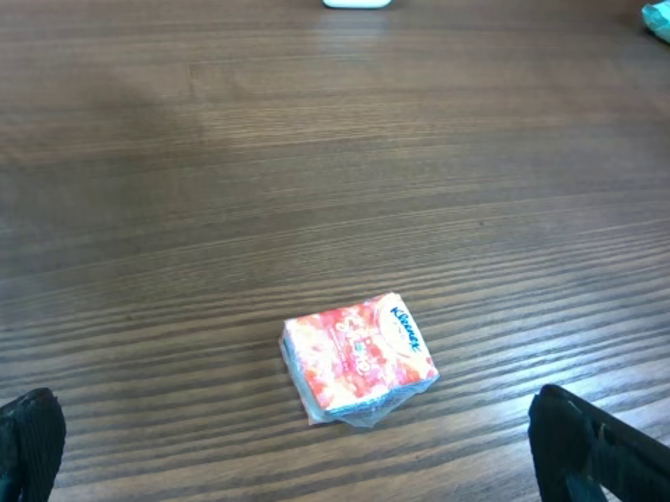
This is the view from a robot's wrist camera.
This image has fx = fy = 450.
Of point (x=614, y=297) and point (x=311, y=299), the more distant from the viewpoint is point (x=614, y=297).
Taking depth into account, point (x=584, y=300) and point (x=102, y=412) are 0.320 m apart.
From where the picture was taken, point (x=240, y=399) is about 0.239 m away.
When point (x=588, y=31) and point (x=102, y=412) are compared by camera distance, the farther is point (x=588, y=31).
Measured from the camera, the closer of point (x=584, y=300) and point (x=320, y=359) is point (x=320, y=359).
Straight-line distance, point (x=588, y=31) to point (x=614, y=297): 0.397 m.
